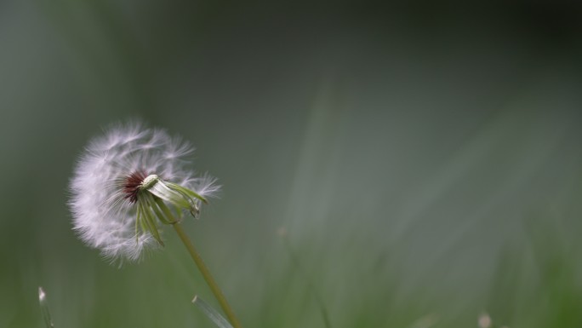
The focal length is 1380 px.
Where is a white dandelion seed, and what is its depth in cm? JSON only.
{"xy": [134, 189], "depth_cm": 36.6}
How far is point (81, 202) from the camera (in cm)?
37.7
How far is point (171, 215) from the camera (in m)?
0.356
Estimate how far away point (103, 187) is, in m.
0.379
